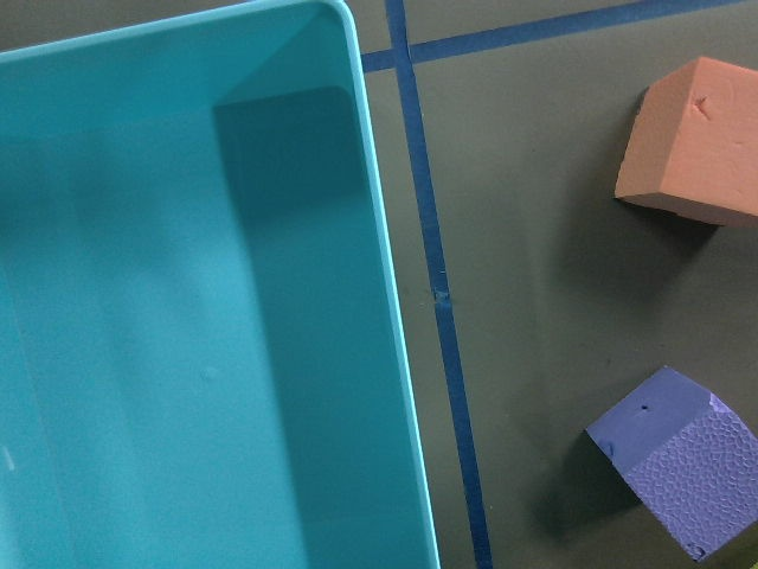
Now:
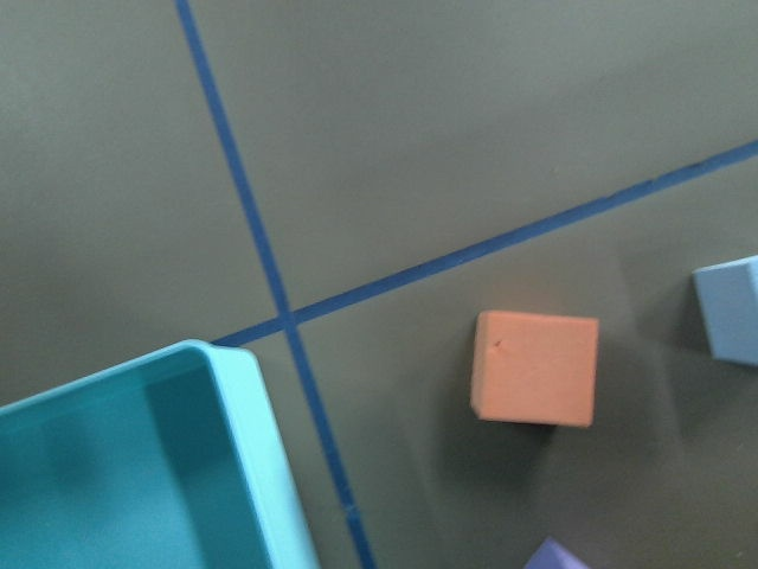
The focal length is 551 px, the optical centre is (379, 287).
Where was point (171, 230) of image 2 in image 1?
out of view
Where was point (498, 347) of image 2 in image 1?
[699, 107]
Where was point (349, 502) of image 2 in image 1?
[443, 288]
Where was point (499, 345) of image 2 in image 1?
[701, 104]
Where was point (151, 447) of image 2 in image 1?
[213, 187]
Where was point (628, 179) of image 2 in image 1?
out of view
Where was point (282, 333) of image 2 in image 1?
[393, 72]
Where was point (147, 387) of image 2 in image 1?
[217, 108]
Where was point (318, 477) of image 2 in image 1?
[409, 255]
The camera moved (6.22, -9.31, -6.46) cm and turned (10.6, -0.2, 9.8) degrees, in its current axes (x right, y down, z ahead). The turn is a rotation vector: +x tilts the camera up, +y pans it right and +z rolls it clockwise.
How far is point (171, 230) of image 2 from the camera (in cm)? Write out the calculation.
Same point in image 1: out of view, so can't triangulate
Depth: about 39.3 cm
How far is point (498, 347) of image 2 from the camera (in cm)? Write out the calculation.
Same point in image 1: (699, 107)
Lens distortion: small
With the camera's turn undone = (699, 107) rotated by (-10.6, 0.2, -9.8) degrees = (660, 165)
Shift in y = 165 - 347 = -182 px
Pixels from centre = 165 - 287 = -122 px
Depth = (focal length * move down - pixels from centre * move ahead) / shift = (551 * (-9.31) - (-122) * (-6.46)) / (-182) = (-5129.81 - 788.12) / (-182) = -5917.93 / (-182) = 32.5 cm
